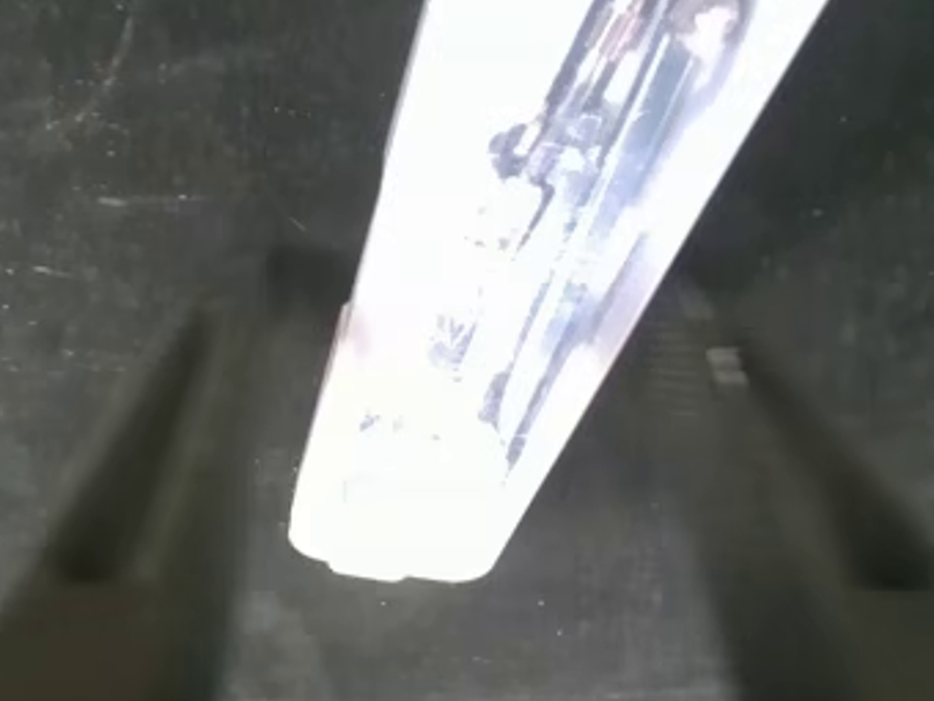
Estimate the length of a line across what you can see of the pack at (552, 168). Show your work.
Actual size ≈ 3.6 cm
Endpoints: (402, 80), (679, 244)
Size in the image = √((679 − 402)² + (244 − 80)²) = 322 px
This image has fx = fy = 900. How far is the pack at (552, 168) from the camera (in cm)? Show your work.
Depth = focal length × actual size ÷ size in the image = 900 × 3.6 ÷ 322 = 10.1 cm
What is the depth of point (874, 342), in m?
0.123
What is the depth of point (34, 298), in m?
0.129
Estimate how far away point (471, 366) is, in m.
0.118
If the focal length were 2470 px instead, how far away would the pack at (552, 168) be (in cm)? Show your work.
Depth = focal length × actual size ÷ size in the image = 2470 × 3.6 ÷ 322 = 27.6 cm
